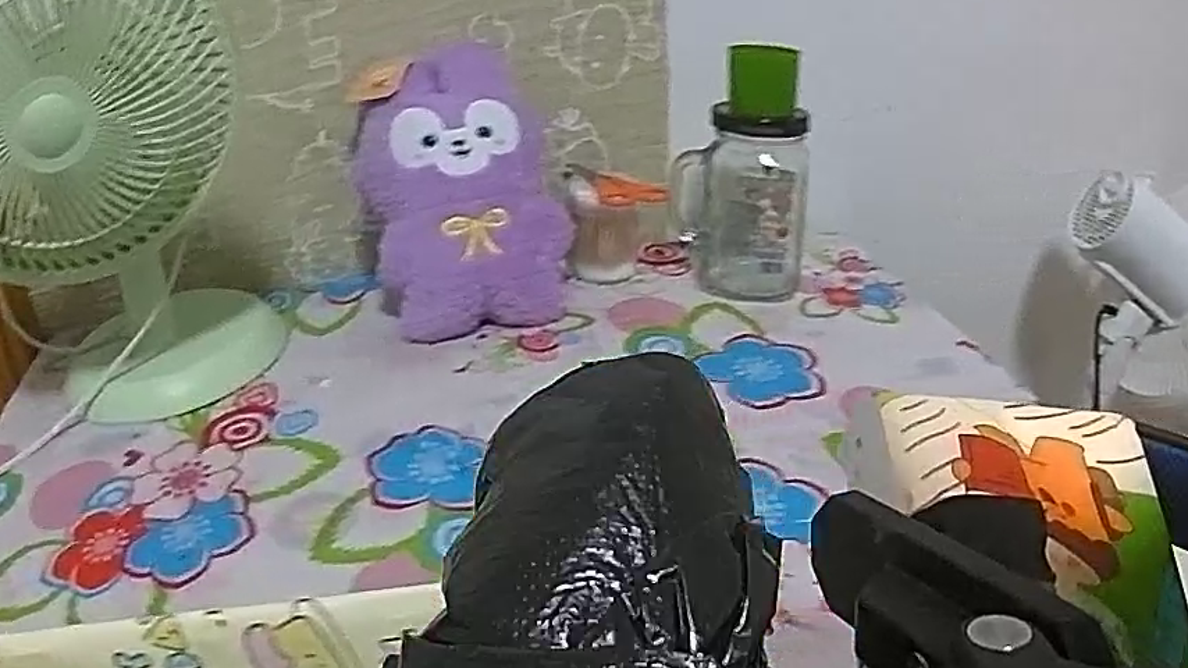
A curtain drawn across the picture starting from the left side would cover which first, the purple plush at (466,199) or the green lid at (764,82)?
The purple plush.

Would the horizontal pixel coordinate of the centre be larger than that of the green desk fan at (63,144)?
Yes.

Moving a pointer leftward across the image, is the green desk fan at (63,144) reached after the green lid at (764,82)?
Yes.

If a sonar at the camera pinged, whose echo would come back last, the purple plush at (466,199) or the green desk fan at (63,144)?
The purple plush.

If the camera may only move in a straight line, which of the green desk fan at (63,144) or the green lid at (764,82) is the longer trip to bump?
The green lid.

